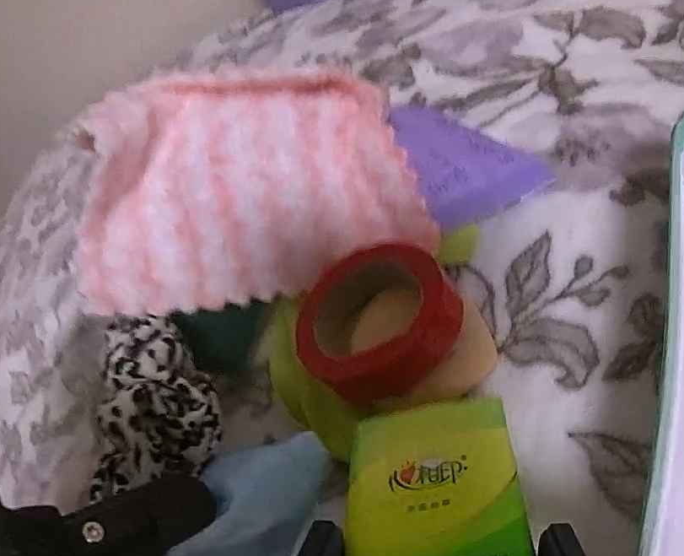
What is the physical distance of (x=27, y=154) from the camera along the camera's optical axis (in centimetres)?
87.2

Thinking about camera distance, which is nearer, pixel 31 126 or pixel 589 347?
pixel 589 347

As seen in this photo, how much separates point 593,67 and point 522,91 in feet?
0.13

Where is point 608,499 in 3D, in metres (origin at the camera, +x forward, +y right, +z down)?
(0.128, 0.078, 0.063)

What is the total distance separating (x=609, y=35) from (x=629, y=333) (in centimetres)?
18.6

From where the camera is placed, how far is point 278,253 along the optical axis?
0.20 m

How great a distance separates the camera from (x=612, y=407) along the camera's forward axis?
143 mm

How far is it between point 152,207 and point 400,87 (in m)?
0.17

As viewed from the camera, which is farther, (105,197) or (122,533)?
(105,197)

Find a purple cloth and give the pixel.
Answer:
[469, 165]

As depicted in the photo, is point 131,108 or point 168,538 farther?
point 131,108

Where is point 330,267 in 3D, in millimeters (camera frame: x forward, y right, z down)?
(196, -4, -4)

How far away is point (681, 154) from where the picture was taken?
155 mm

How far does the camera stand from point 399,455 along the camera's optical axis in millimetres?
124

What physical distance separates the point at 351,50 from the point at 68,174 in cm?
39.4

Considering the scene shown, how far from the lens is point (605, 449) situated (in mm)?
137

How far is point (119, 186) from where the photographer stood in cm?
18.7

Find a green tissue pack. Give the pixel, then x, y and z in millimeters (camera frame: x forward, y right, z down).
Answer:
[439,504], at (111, 22, 53)

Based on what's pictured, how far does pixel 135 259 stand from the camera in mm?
183
